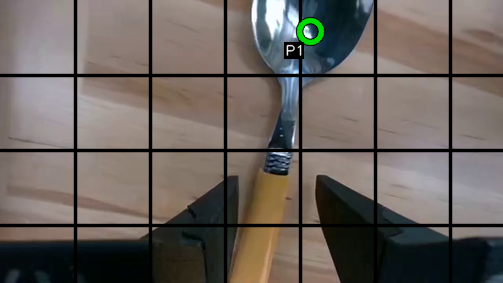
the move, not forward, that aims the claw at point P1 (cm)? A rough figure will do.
Shift it 1 centimetre to the right and 6 centimetres up.
